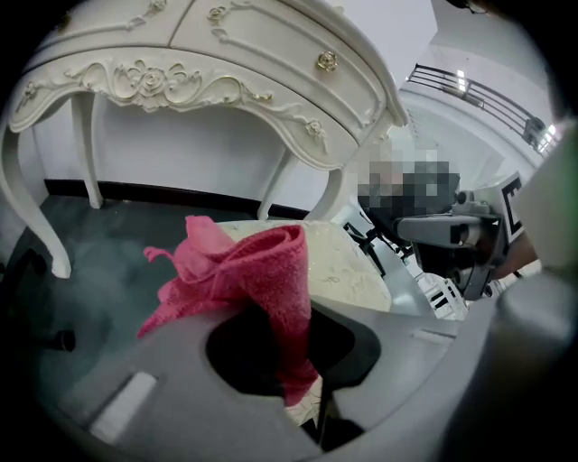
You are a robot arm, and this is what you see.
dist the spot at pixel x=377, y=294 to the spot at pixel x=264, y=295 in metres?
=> ~0.243 m
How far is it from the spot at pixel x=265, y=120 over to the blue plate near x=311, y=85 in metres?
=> not visible
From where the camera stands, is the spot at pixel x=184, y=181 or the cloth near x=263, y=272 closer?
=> the cloth near x=263, y=272
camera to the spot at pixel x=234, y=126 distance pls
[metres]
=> ~0.492 m
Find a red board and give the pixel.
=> not in frame
